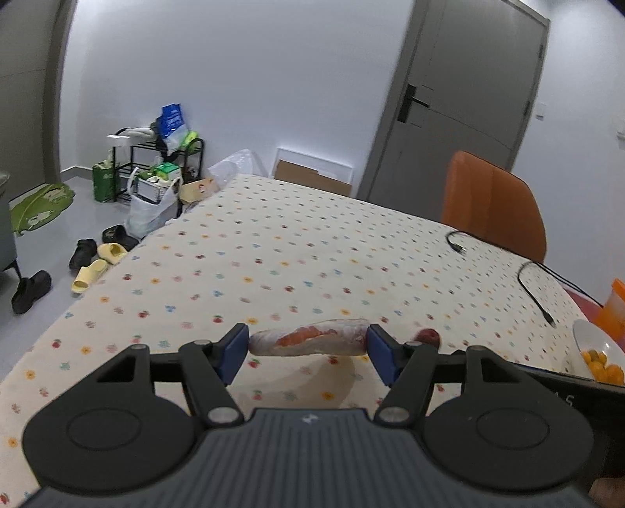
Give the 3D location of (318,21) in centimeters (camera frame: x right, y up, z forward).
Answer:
(3.6, 127.7, 122.5)

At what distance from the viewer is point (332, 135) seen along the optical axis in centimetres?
154.8

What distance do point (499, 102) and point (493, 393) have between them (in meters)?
1.857

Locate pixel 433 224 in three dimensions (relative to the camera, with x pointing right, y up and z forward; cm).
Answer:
(22.4, 5.5, 50.7)

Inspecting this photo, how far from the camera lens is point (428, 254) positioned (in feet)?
1.293

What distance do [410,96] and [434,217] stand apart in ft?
2.425

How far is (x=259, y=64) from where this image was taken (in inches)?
54.30

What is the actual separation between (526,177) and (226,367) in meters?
1.779

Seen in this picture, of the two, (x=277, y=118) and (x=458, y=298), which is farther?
(x=277, y=118)

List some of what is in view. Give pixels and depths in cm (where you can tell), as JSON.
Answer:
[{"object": "peeled citrus segment", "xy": [311, 338], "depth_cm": 13.5}, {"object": "bowl", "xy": [587, 346]}]

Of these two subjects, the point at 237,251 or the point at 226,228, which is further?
the point at 226,228

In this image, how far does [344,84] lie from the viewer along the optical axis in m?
1.399

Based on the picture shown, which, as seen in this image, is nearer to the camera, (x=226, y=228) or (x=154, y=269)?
(x=154, y=269)

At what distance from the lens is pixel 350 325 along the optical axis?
0.468 ft

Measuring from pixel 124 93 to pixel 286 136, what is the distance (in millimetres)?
1235

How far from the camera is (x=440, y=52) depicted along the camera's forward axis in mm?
1215

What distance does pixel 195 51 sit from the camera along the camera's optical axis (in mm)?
1345

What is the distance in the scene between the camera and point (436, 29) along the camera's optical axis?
45.13 inches
